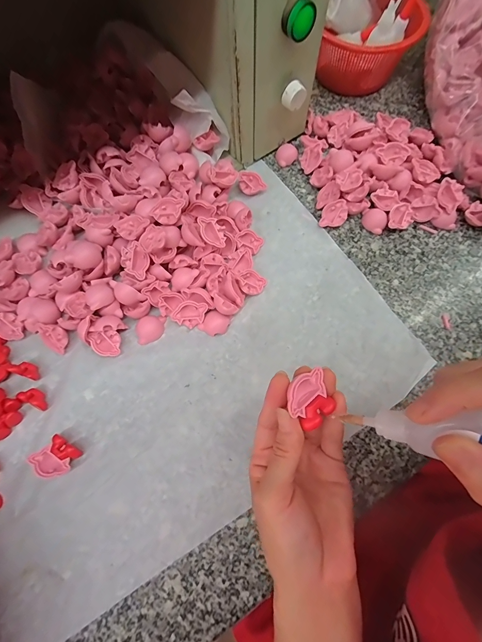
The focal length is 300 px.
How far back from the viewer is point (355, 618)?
17.8cm

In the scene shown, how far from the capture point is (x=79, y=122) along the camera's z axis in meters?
0.361

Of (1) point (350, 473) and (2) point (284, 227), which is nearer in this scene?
(1) point (350, 473)

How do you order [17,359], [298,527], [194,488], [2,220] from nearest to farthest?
[298,527] → [194,488] → [17,359] → [2,220]

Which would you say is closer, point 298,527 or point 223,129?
point 298,527

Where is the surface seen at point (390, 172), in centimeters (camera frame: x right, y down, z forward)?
(17.6, -17.4, 35.0)

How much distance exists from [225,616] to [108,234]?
369 millimetres

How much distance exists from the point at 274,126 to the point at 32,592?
53.0 centimetres

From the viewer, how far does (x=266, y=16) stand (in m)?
0.255

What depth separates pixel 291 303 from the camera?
1.082 ft

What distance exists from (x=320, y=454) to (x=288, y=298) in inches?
6.62

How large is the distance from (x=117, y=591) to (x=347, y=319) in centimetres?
32.7

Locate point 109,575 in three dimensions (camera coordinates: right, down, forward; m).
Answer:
(-0.112, 0.217, 0.255)

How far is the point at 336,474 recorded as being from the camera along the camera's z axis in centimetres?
20.8

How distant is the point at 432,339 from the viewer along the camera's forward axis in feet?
1.039

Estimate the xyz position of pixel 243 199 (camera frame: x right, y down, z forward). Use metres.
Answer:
(0.003, -0.153, 0.376)

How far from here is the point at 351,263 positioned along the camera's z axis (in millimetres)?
344

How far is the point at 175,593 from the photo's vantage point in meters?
0.250

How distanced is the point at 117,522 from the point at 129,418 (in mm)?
88

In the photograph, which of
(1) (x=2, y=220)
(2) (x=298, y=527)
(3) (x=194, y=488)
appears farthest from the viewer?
(1) (x=2, y=220)

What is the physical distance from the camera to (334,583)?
0.568 ft

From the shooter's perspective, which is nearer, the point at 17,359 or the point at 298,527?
the point at 298,527

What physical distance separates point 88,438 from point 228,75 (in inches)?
14.95
